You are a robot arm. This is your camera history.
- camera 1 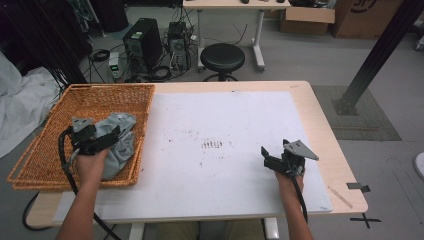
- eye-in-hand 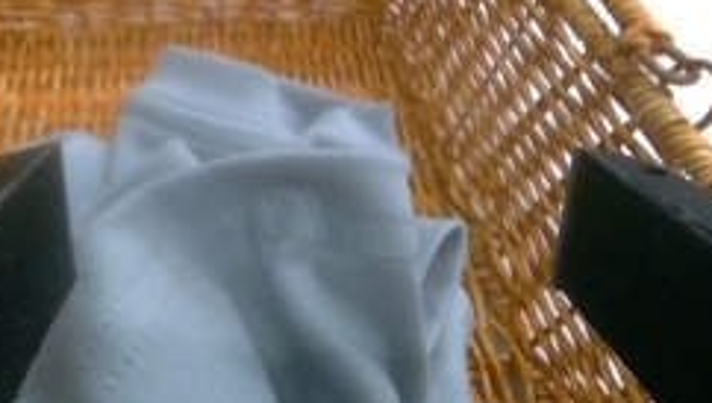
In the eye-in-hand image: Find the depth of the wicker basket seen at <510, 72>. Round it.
Around 23 centimetres.
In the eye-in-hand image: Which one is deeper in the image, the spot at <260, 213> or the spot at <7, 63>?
The spot at <7, 63>.
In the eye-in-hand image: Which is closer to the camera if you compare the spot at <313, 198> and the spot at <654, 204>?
The spot at <654, 204>.
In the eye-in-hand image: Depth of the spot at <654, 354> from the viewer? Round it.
Around 9 centimetres.
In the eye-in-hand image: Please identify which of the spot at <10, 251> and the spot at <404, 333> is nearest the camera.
The spot at <10, 251>.
